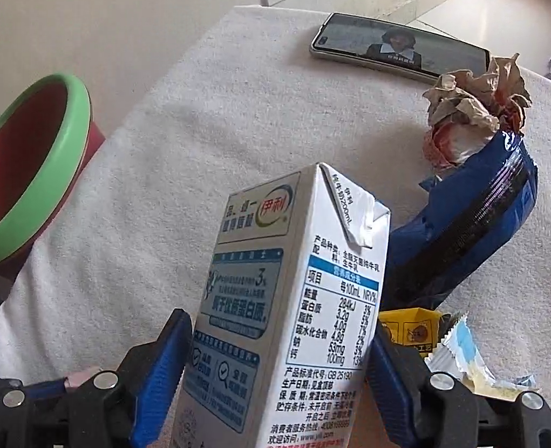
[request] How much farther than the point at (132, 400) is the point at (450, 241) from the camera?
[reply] The point at (450, 241) sits 6.8 cm further back.
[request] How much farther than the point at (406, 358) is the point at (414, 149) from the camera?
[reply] The point at (414, 149) sits 12.1 cm further back.
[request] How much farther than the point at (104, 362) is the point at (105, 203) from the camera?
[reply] The point at (105, 203) sits 5.7 cm further back.
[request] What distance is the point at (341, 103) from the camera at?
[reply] That's 23.6 cm.
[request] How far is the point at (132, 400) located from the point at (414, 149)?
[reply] It's about 21.2 cm.
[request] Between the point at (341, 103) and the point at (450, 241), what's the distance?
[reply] Around 14.3 cm.
